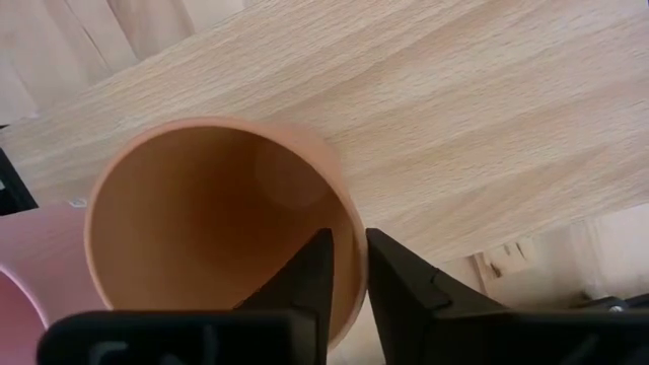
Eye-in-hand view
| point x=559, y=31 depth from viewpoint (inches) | 7.2 |
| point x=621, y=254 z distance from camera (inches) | 10.2 |
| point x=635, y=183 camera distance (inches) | 7.9 |
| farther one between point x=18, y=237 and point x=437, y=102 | point x=437, y=102 |
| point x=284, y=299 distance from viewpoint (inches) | 2.4 |
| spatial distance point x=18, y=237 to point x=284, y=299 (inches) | 5.6 |
